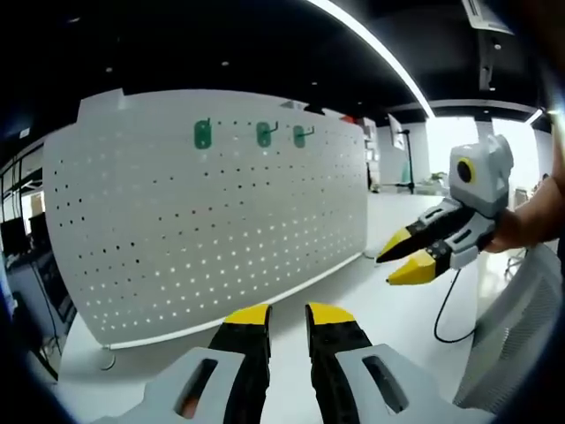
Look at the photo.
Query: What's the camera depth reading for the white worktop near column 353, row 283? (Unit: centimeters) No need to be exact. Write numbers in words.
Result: thirty-nine centimetres
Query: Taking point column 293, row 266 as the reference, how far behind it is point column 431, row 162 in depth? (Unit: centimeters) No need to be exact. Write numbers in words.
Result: three hundred forty-five centimetres
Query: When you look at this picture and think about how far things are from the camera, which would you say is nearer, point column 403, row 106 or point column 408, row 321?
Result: point column 408, row 321
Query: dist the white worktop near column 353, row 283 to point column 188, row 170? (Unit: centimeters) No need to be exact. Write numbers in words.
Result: thirty-nine centimetres
